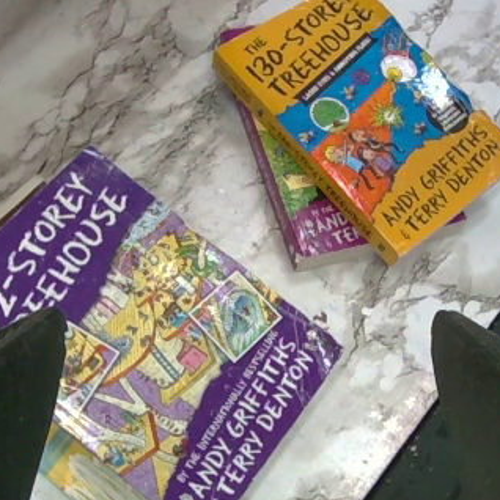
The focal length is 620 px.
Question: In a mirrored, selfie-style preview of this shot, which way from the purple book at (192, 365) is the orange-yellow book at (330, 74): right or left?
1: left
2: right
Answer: 1

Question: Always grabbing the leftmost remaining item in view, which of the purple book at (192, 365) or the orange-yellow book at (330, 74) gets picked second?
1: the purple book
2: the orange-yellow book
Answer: 2

